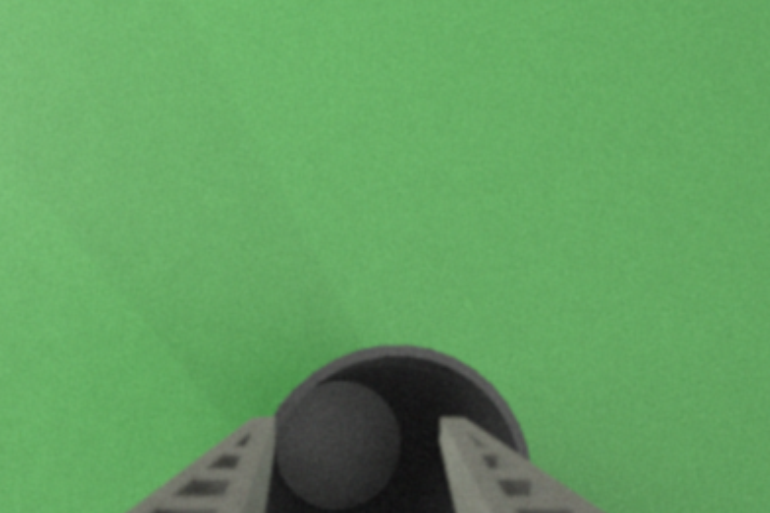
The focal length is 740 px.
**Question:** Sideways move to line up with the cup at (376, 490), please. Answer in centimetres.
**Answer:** 1.0 cm right, approximately.

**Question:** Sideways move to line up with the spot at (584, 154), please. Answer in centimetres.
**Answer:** 10.0 cm right, approximately.

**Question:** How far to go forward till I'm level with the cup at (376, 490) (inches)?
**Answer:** Still 5.6 in.

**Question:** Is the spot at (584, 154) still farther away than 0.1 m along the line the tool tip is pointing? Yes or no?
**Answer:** Yes

